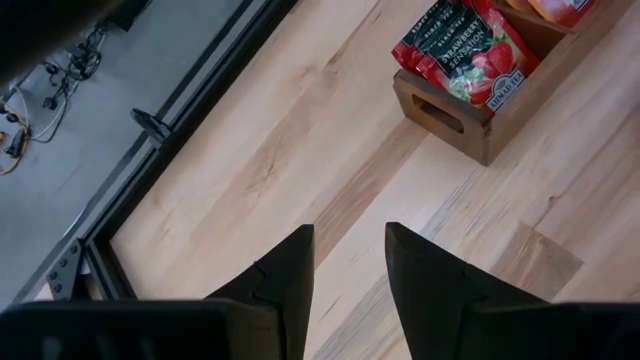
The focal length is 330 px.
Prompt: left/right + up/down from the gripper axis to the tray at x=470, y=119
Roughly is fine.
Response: right by 76mm, then up by 26mm

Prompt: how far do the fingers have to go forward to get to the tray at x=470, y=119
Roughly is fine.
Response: ~93mm

